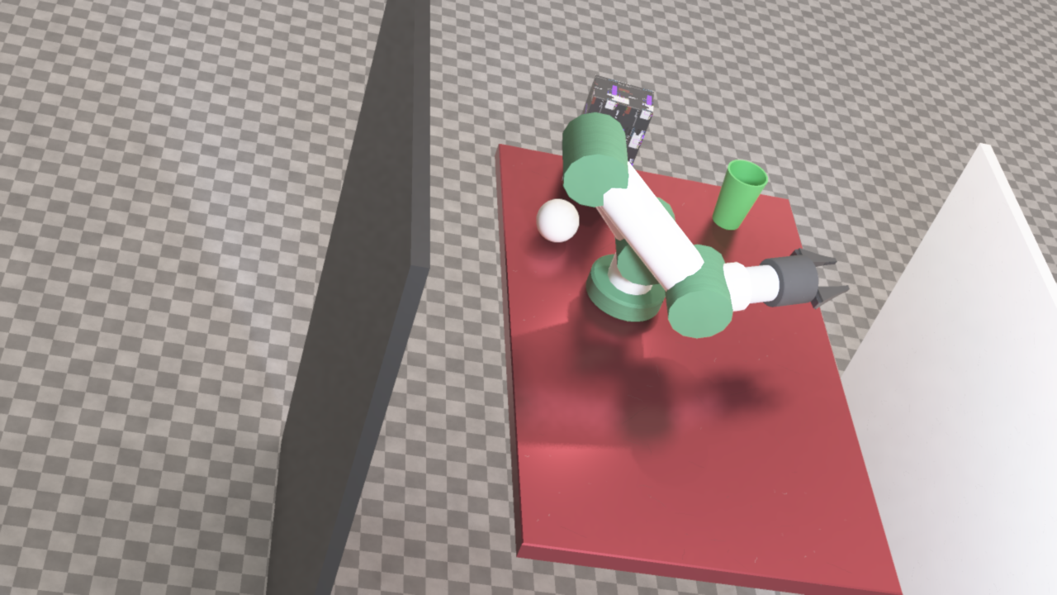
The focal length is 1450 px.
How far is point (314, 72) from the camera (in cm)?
386.3
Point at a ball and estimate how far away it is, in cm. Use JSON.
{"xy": [557, 221], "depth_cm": 221.6}
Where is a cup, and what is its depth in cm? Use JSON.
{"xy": [738, 193], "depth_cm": 235.6}
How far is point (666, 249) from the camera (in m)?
2.027
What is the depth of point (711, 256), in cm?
206.6
